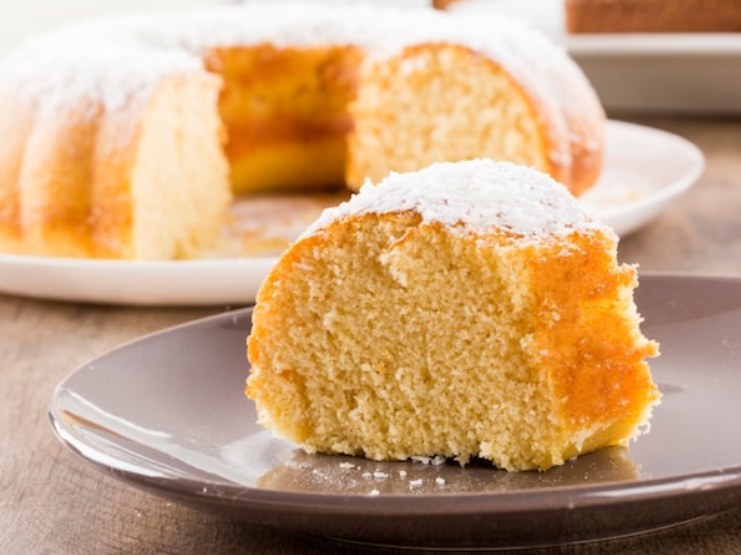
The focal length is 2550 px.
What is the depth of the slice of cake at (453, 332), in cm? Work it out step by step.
Edge pixels: (246, 345), (657, 345)
Physical size ≈ 9.2 cm
Apparent size = 657 - 246 = 411 px
Distance = focal length × physical size / apparent size = 2550 × 9.2 / 411 = 57.1 cm
